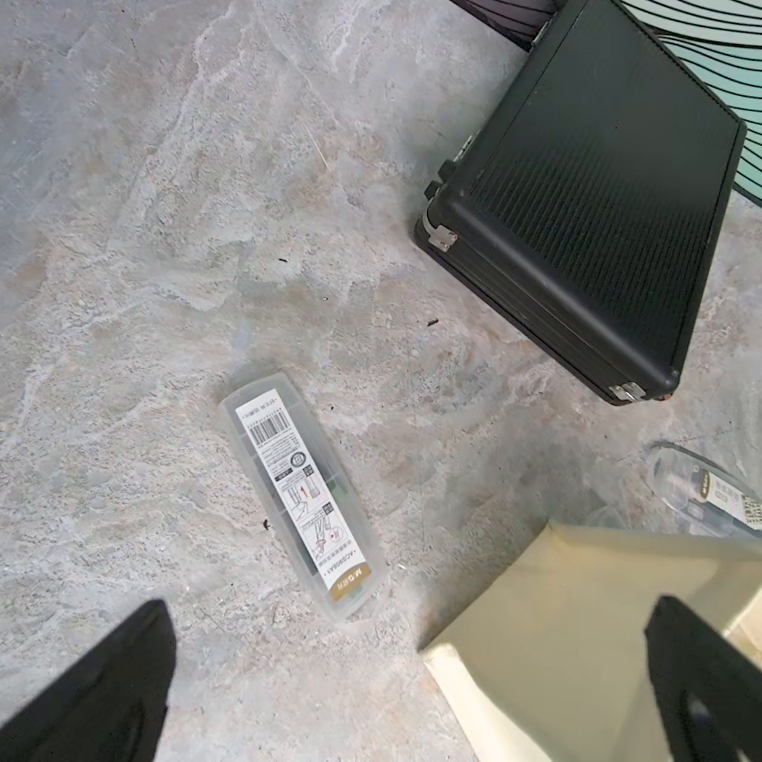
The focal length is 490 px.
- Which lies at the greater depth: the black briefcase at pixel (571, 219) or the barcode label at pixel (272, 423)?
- The black briefcase.
